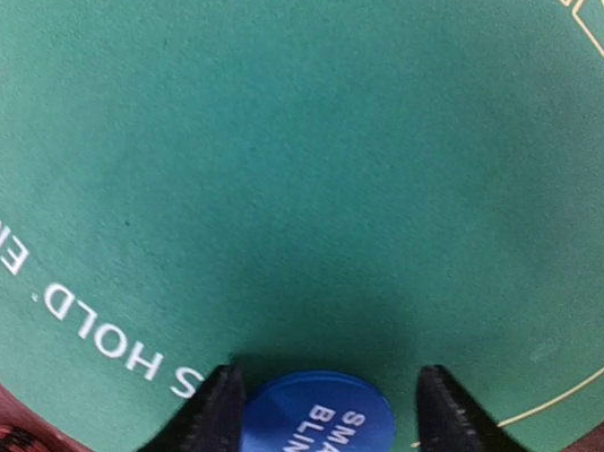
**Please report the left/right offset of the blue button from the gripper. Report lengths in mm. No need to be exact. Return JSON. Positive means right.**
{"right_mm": -6}

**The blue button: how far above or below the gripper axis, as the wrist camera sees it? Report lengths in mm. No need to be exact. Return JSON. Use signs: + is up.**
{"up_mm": -10}

